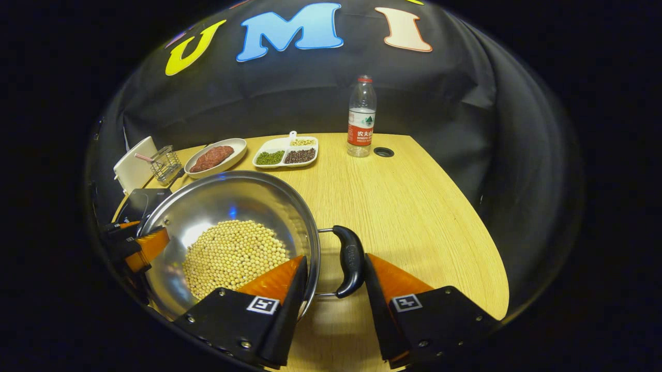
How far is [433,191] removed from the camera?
0.976 feet

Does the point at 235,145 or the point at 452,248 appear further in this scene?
the point at 235,145

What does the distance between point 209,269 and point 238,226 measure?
9.1 centimetres

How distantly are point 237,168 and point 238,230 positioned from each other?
0.780 feet

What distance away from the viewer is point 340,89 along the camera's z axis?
427 mm

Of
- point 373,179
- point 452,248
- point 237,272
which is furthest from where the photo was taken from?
point 373,179

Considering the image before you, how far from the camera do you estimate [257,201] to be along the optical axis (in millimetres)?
221

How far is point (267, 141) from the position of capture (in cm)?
45.6

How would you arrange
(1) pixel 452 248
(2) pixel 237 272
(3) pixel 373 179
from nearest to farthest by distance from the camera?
(2) pixel 237 272 → (1) pixel 452 248 → (3) pixel 373 179

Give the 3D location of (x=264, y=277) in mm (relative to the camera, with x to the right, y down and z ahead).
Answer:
(-48, 71, 96)

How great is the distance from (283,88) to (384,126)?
36.8 cm

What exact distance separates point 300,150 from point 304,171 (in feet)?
0.295

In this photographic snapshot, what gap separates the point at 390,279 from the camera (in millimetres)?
93

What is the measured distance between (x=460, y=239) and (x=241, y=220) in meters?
0.353

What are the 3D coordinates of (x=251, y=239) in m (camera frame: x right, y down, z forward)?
(-0.113, 0.078, 0.203)

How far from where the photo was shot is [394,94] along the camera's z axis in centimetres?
42.3

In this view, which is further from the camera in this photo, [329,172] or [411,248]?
[329,172]

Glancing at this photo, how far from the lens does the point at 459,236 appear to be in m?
0.205

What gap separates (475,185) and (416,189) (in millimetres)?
442

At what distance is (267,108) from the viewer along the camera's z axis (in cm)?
46.9

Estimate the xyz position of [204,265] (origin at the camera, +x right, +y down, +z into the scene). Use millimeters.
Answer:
(-179, 120, 157)

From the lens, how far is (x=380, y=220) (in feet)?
0.809

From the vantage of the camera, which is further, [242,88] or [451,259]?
[242,88]
